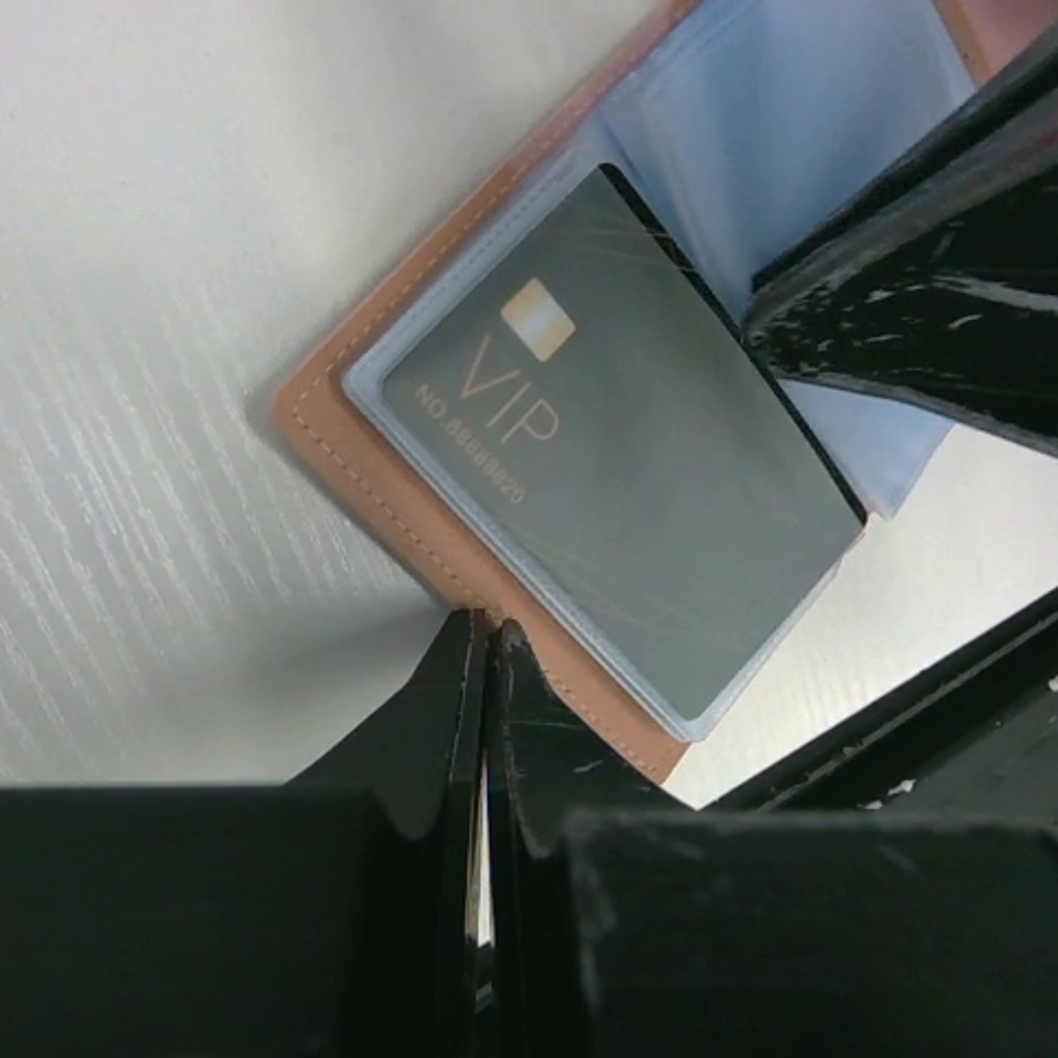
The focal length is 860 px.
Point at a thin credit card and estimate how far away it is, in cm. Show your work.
Location: (585, 408)
Edge pixels: (510, 564), (752, 365)
Apparent span = sqrt((752 - 510)**2 + (564 - 365)**2) = 313 px
Actual span ~ 5.9 cm
Distance from the camera = focal length * actual span / apparent span = 860 * 5.9 / 313 = 16.2 cm
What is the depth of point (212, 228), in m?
0.128
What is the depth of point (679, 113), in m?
0.153
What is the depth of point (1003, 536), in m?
0.204
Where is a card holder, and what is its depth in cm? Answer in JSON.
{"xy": [668, 111], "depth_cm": 15.3}
